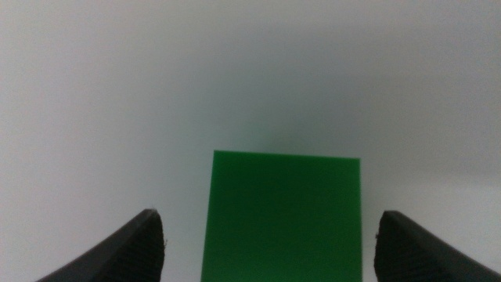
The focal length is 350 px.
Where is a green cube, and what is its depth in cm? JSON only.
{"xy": [284, 232], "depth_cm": 11.9}
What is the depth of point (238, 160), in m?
0.128
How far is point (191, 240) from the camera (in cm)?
16.1
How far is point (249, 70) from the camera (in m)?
0.180
